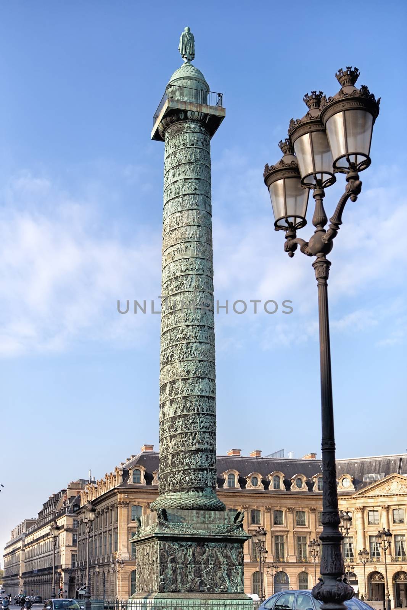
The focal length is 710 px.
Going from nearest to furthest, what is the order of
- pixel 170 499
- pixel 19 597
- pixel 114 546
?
pixel 170 499 < pixel 114 546 < pixel 19 597

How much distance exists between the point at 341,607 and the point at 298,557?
49.0 meters

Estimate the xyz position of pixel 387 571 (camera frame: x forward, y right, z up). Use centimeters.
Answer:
(5025, 1303, -1887)

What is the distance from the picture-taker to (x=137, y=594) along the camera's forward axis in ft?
56.0

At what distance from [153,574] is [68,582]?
2252 inches

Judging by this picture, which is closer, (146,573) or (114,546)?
(146,573)

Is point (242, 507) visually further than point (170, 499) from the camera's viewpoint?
Yes

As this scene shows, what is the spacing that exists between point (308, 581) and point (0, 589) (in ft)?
101

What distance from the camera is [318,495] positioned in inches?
2115

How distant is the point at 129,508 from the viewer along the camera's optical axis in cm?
4856

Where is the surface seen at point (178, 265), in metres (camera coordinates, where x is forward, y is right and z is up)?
(18.30, -0.65, 1.01)

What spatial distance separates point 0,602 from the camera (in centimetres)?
3188

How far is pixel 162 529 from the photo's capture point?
16.0 meters

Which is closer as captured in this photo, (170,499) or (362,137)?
(362,137)

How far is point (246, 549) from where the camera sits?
50.8m

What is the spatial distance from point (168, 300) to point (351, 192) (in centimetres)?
1217

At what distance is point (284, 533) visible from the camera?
5178 cm

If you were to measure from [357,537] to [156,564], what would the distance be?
40106 millimetres

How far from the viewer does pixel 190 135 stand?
19.6 m

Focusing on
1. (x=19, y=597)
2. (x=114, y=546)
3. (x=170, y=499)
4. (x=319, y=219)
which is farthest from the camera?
(x=19, y=597)

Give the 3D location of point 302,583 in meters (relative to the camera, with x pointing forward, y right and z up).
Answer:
(50.41, 7.01, -19.77)

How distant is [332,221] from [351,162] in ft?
1.77

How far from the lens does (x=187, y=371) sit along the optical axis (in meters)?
17.4
